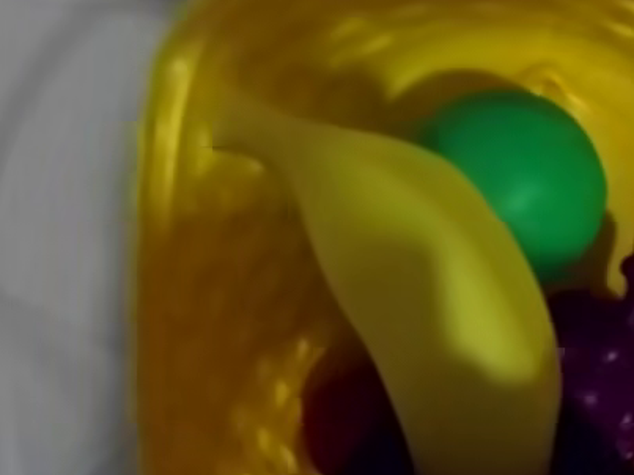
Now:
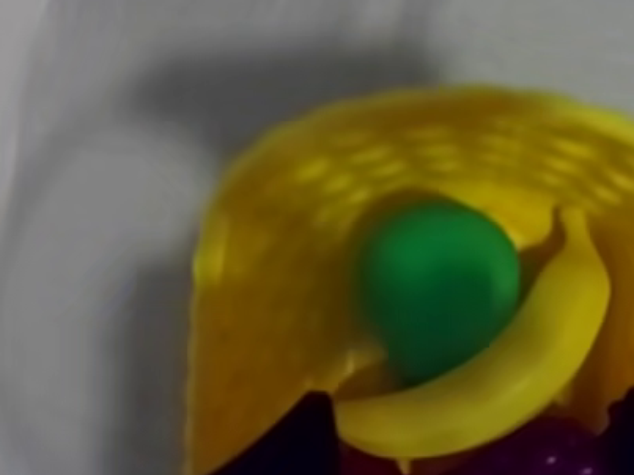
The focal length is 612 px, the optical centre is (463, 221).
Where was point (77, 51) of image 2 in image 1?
out of view
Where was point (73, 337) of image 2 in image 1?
[43, 223]
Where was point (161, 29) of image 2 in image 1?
out of view
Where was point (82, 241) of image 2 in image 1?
[50, 111]
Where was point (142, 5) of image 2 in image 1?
out of view
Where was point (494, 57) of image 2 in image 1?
out of view
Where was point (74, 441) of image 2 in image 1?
[50, 341]
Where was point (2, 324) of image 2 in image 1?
out of view
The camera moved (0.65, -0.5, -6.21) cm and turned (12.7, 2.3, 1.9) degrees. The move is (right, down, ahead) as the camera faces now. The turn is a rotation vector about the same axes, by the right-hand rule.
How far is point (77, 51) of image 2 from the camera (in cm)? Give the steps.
In image 1: out of view, so can't triangulate
Estimated depth ≈ 32.2 cm
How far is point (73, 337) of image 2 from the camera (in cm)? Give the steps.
In image 1: (43, 223)
Lens distortion: too large to triangulate
Estimated depth ≈ 31.5 cm
